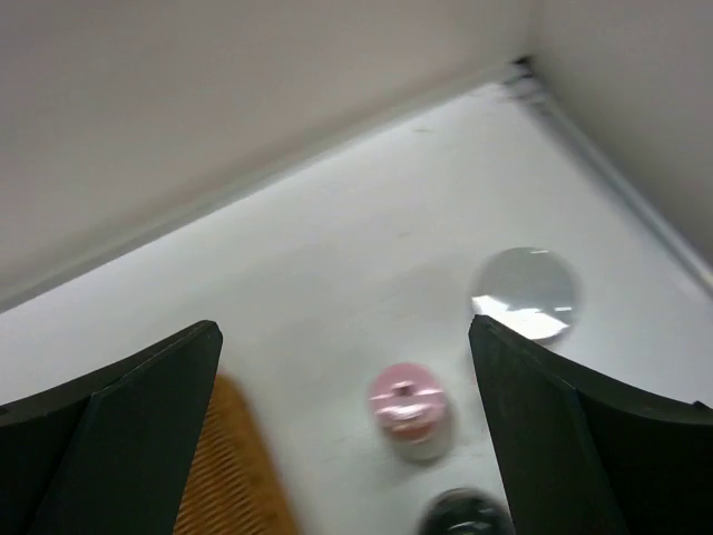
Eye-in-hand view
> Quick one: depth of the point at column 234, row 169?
52.6 centimeters
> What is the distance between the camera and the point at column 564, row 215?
42.8 centimeters
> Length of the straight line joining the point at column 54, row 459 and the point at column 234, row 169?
49.1 centimeters
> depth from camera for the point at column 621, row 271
39.1 centimeters
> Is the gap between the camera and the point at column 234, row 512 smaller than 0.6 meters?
Yes
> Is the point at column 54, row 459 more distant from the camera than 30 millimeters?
Yes
